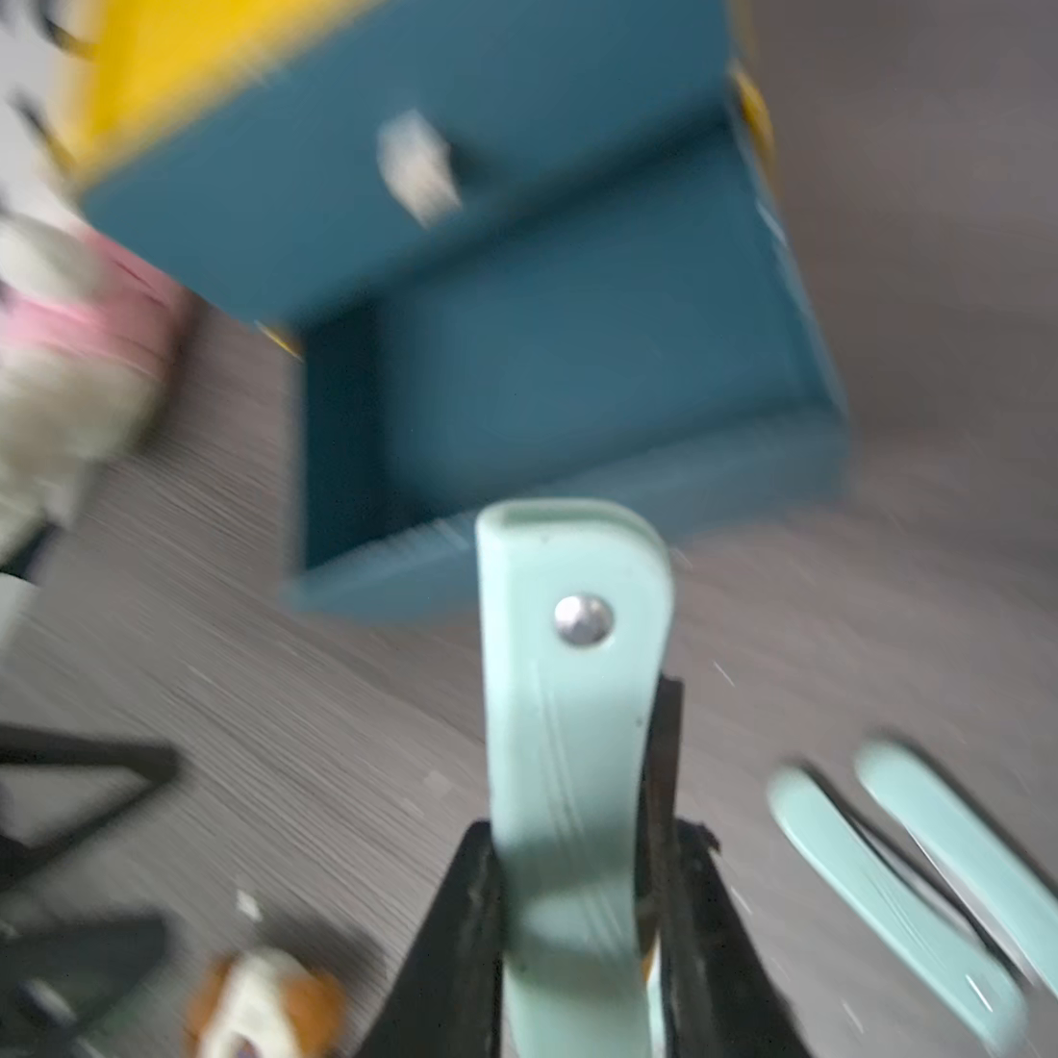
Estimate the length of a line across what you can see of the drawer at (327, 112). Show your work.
True size ≈ 17.9 cm
Endpoints: (82, 112), (723, 112)
Apparent size = 723 − 82 = 641 px
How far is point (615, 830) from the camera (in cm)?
8.0
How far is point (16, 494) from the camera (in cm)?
37.6
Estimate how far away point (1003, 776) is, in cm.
24.5
